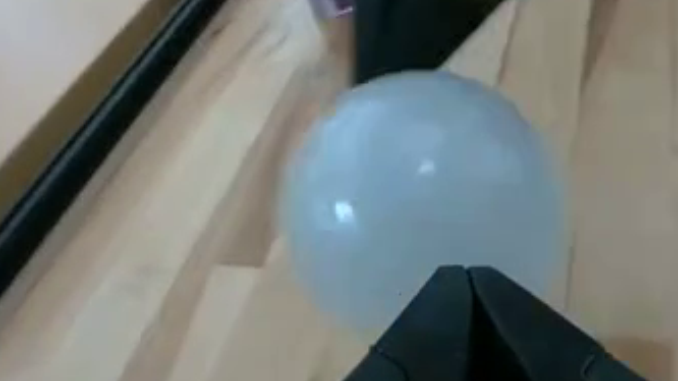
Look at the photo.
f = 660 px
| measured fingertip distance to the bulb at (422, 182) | 1.0 in |
